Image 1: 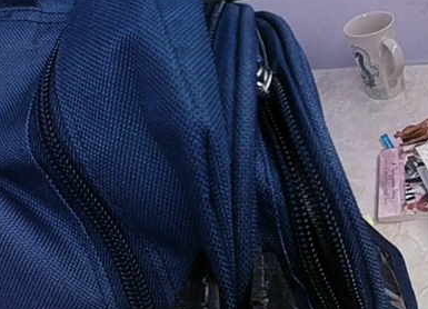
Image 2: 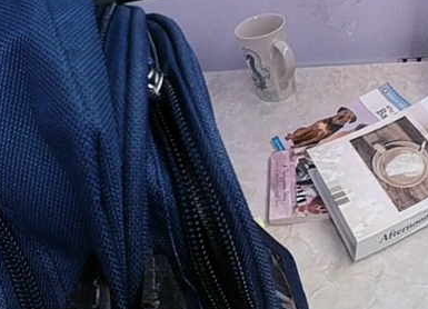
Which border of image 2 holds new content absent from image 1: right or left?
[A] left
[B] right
B
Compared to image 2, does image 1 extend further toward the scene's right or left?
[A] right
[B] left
B
